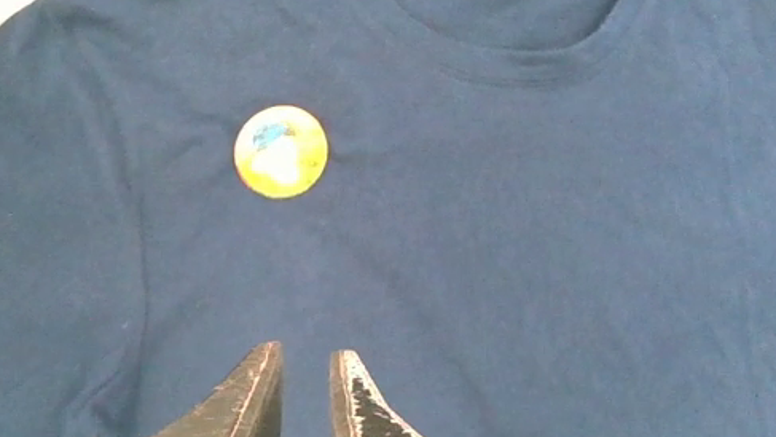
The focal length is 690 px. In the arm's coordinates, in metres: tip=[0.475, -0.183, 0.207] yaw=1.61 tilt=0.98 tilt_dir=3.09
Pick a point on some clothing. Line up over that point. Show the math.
Clothing: pixel (642, 228)
Where the gripper would land: (270, 348)
Offset right in the image ≈ 0.196 m
Offset up in the image ≈ 0.063 m
Image right, in the arm's axes = (cos(yaw), sin(yaw)) = (cos(1.61), sin(1.61)) = (-0.039, 0.999)
Image up, in the arm's axes = (-sin(yaw), cos(yaw)) = (-0.999, -0.039)
Move = offset right * image right + offset up * image up = 0.196 * (-0.039, 0.999) + 0.063 * (-0.999, -0.039) = (-0.071, 0.193) m
Goal = tip + move = (0.475, -0.183) + (-0.071, 0.193) = (0.404, 0.010) m
Length of the move = sqrt((-0.071)^2 + 0.193^2) = 0.206 m
Lined up before moving (within 0.02 m)? 0.206 >= 0.02, so no
